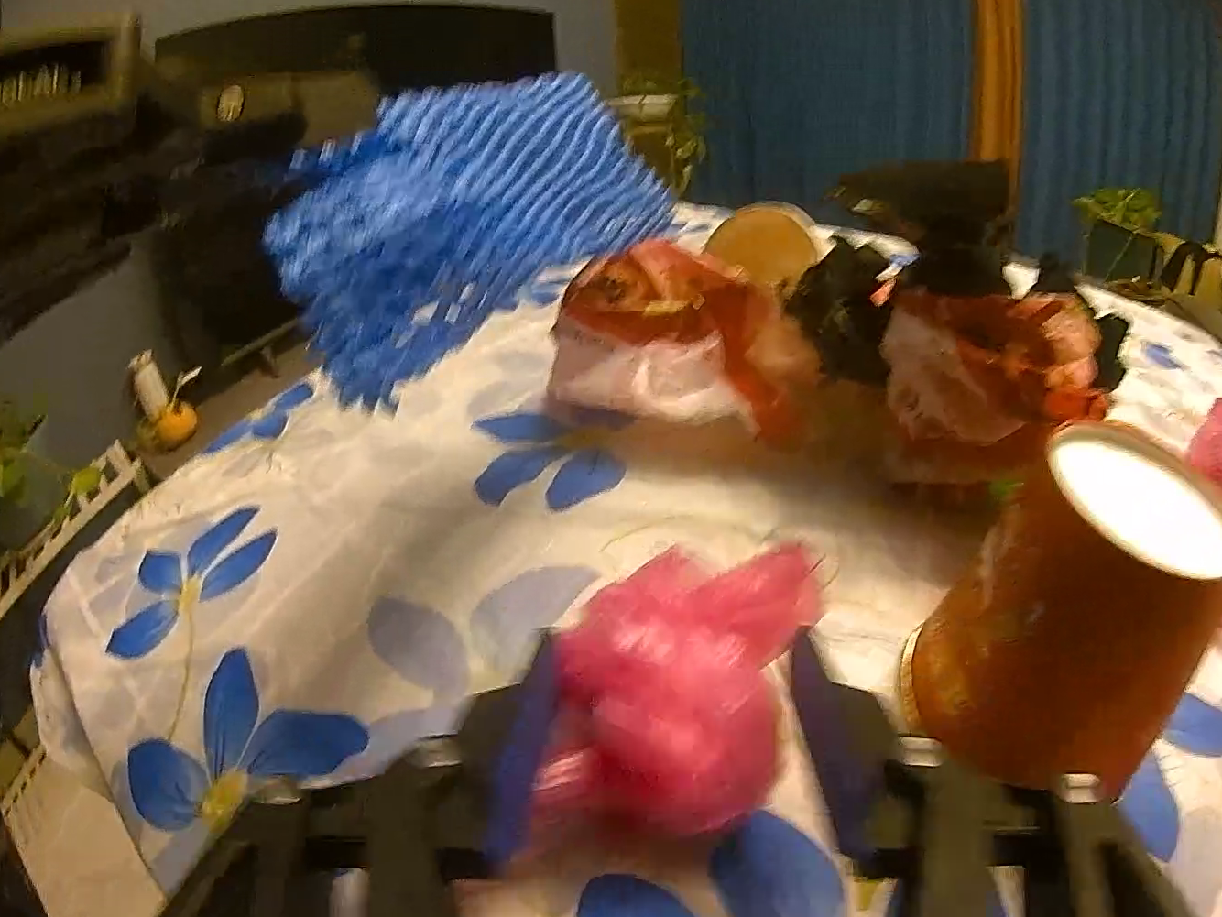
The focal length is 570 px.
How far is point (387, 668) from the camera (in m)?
0.161
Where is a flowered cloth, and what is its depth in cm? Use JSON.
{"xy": [303, 605], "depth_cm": 18.2}
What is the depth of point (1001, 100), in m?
2.066
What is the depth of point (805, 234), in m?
0.252
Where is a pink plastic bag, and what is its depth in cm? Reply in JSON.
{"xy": [665, 742], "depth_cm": 9.5}
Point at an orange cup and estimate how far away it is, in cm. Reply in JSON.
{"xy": [1056, 660], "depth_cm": 8.6}
